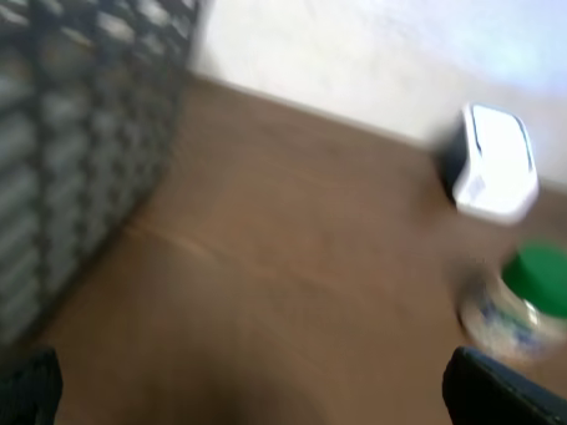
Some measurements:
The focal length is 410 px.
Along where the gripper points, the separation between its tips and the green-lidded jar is 165 millimetres.
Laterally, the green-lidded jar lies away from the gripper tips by 208 millimetres right.
